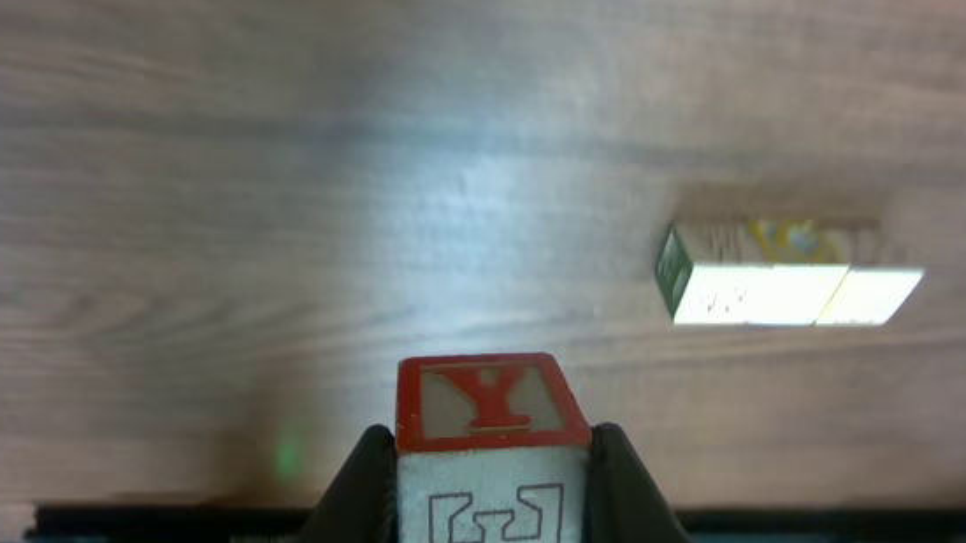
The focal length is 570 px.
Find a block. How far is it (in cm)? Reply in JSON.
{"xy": [490, 424], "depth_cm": 9.0}
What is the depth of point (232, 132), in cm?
19.5
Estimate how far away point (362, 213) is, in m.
0.220
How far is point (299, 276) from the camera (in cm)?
24.1
